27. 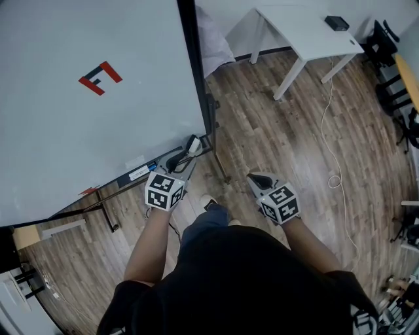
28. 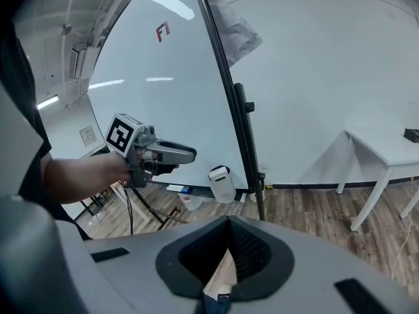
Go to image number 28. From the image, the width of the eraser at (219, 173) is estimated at 67 millimetres.
